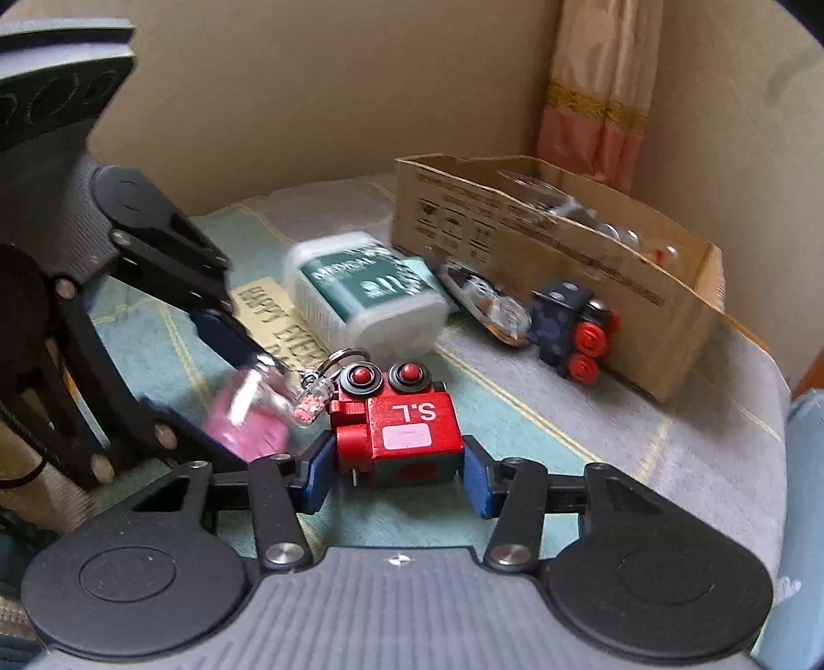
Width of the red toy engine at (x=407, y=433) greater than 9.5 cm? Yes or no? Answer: no
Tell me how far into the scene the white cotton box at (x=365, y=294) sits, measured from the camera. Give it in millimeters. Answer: 187 mm
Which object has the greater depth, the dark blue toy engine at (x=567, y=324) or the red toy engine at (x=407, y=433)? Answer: the dark blue toy engine
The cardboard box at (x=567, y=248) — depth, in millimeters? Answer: 208 mm
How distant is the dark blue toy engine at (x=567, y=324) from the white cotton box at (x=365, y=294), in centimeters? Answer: 11.1 cm
